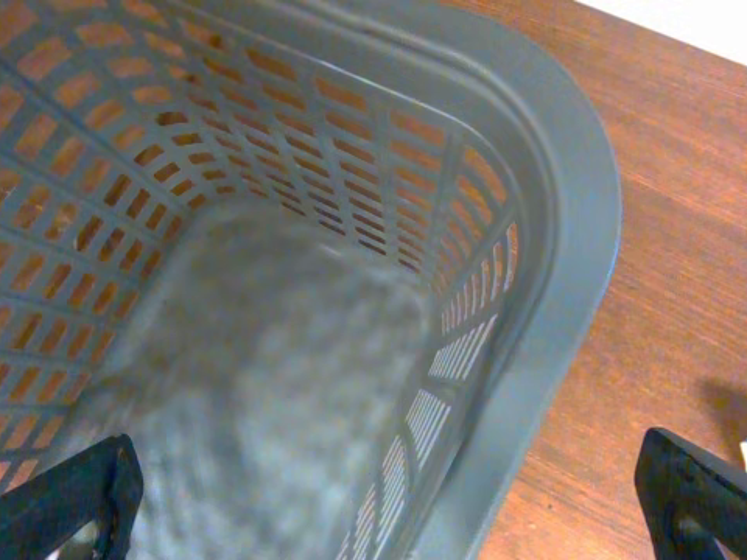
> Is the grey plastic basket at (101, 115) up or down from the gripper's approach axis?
Up
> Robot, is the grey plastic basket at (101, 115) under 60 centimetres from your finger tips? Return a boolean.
True
